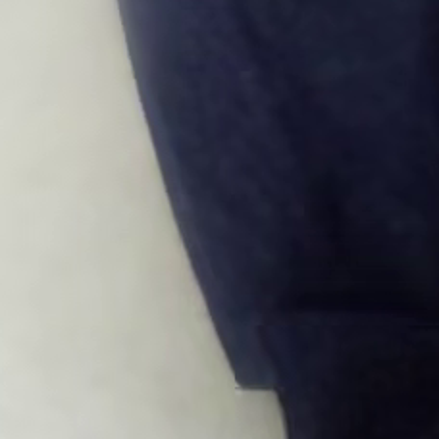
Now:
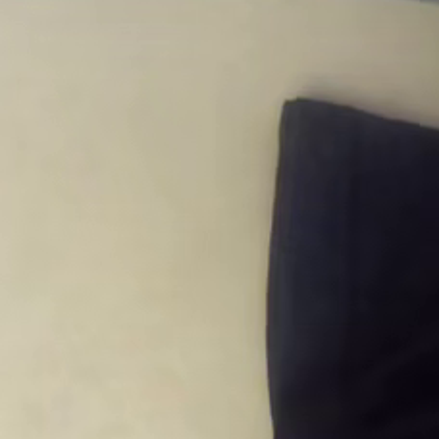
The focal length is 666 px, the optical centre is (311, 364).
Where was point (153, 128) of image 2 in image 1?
out of view
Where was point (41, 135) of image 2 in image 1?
out of view
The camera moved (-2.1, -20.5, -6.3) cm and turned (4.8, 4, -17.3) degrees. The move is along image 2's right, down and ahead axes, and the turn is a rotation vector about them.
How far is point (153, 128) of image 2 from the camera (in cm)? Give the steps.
In image 1: out of view, so can't triangulate
Depth by eye ~ 25.2 cm
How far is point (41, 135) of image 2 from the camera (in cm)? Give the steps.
In image 1: out of view, so can't triangulate
Depth by eye ~ 24.2 cm
